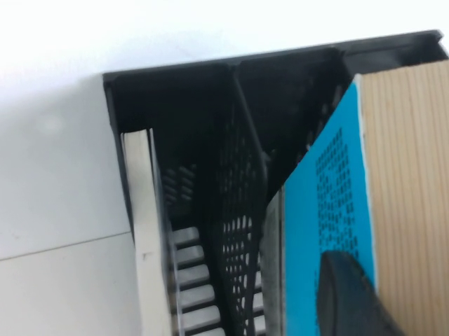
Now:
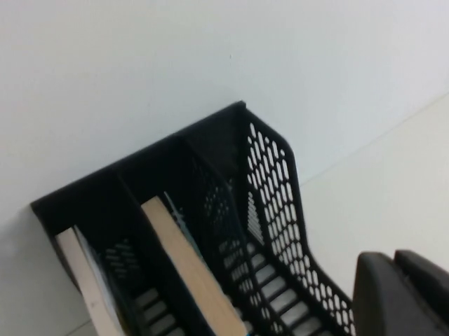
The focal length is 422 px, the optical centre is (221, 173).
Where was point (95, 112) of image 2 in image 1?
out of view
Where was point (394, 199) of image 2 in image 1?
out of view
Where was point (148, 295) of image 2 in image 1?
[187, 232]
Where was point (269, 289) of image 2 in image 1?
hidden
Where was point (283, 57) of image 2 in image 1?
out of view
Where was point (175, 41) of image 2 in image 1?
out of view
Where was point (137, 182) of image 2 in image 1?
[247, 100]
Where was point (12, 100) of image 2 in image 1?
out of view
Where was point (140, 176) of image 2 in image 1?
[255, 93]
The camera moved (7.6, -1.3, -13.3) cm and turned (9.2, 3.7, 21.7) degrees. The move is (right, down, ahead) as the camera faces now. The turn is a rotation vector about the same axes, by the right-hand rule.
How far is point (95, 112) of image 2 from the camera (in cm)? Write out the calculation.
Same point in image 1: out of view, so can't triangulate
Depth ≈ 36.7 cm
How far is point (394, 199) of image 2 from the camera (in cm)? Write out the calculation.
Same point in image 1: out of view, so can't triangulate
Depth ≈ 69.5 cm
